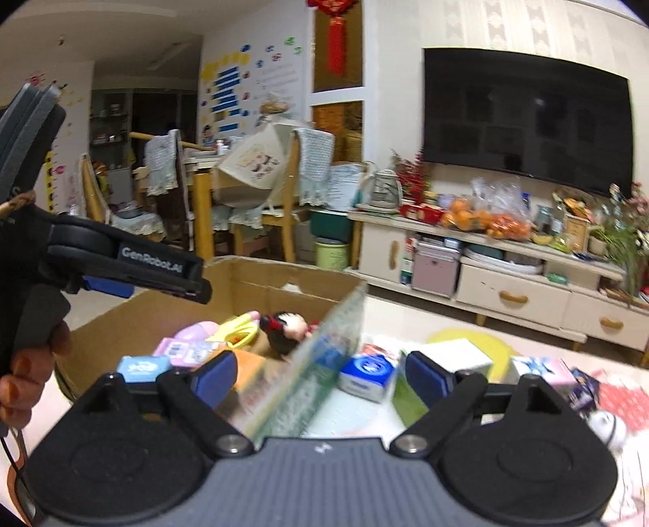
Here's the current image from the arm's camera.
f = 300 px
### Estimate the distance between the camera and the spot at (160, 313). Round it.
1 foot from the camera.

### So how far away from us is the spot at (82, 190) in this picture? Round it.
Roughly 4 feet.

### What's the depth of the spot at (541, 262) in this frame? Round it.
Looks like 4 feet.

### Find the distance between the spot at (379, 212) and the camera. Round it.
About 5 feet.

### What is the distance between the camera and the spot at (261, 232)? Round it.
It's about 7 feet away.

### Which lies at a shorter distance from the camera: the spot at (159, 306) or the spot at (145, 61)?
The spot at (159, 306) is nearer.

